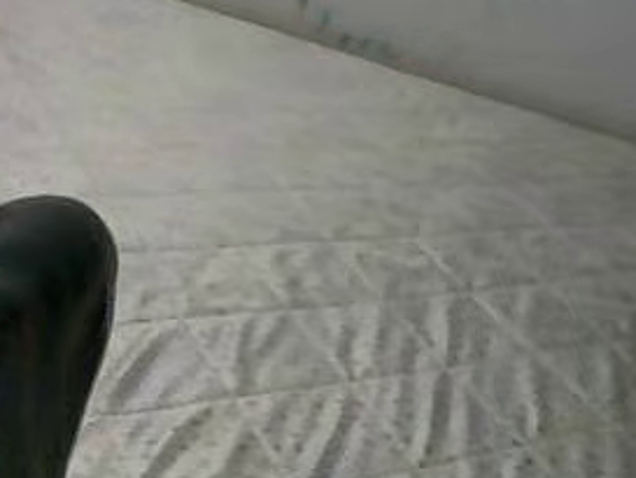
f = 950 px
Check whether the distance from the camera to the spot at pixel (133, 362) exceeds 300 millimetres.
yes
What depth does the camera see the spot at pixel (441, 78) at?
1369 millimetres
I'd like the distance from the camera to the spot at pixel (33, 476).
83 millimetres
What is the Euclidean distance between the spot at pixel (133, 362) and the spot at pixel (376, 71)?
755 millimetres
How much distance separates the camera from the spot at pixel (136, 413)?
650 millimetres
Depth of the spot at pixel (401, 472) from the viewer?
658 millimetres
